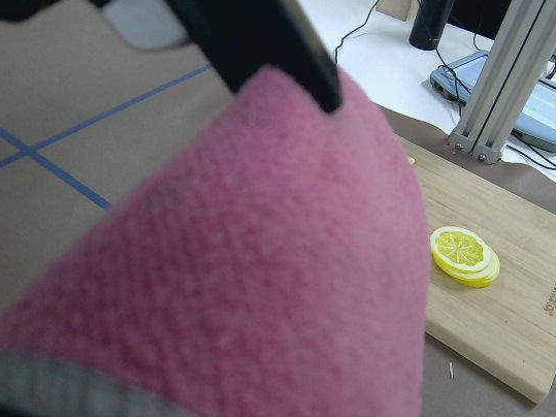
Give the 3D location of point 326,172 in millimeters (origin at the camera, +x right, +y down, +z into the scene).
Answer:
(10, -7, 94)

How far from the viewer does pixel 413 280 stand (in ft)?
0.349

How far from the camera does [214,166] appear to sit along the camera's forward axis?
3.51 inches

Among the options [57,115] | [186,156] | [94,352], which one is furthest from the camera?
[57,115]

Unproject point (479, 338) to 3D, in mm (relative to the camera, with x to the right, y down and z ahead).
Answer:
(176, 113, 408)

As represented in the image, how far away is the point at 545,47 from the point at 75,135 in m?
0.543

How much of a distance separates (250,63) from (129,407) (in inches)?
2.84

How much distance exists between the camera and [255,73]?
0.346ft

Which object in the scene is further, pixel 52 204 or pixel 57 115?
pixel 57 115

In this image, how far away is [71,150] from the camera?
1.831 feet

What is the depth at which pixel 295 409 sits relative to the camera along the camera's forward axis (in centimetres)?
7.1

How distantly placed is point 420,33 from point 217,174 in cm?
116.4

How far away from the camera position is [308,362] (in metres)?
0.074

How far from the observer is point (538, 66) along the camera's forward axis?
526 mm

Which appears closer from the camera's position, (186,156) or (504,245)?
(186,156)

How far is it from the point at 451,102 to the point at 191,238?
3.174 feet

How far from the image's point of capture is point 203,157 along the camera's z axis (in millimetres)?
92

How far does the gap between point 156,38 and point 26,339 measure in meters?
0.091

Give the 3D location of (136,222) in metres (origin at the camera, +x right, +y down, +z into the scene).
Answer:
(-0.025, 0.002, 0.084)

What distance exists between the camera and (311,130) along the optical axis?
0.098 meters

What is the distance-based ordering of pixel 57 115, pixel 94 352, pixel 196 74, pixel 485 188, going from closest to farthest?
pixel 94 352
pixel 485 188
pixel 57 115
pixel 196 74

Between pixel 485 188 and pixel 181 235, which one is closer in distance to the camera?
pixel 181 235

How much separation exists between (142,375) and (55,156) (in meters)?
0.539
